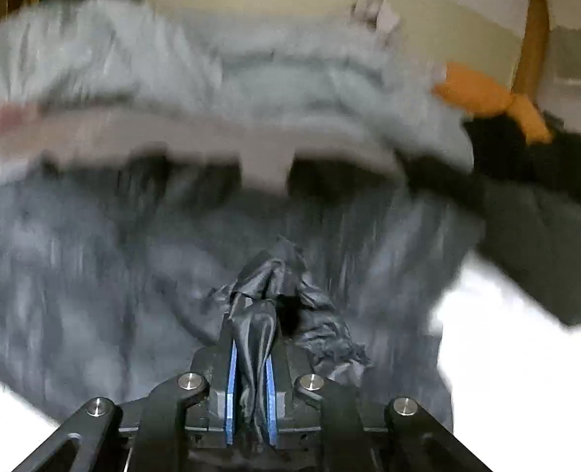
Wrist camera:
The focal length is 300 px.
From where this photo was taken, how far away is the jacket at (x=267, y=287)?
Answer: Along the camera's viewing axis, the jacket at (x=267, y=287) is 131 mm out.
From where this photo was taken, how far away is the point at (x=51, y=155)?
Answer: Along the camera's viewing axis, the point at (x=51, y=155) is 411 mm out.
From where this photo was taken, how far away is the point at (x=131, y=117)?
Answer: Along the camera's viewing axis, the point at (x=131, y=117) is 608 mm out.
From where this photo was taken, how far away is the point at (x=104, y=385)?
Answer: Along the camera's viewing axis, the point at (x=104, y=385) is 162 mm out.
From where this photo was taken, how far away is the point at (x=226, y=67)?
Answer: Along the camera's viewing axis, the point at (x=226, y=67) is 602 mm out.
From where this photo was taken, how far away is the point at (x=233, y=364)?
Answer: Along the camera's viewing axis, the point at (x=233, y=364) is 86 mm out.
